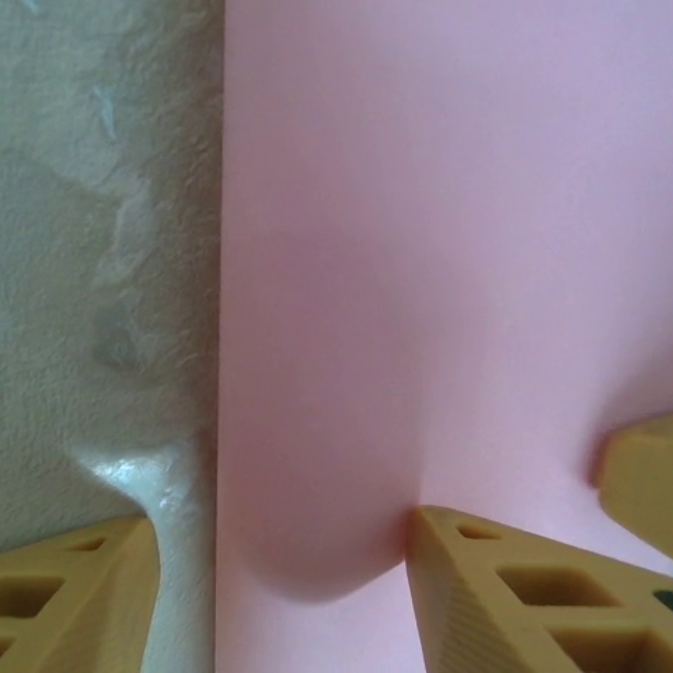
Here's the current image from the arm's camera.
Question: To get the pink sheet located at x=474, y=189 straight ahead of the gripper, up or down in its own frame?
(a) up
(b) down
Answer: a

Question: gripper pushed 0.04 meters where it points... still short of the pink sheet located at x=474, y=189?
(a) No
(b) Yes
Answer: a

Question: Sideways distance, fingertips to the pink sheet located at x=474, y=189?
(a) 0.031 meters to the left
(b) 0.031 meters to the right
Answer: b

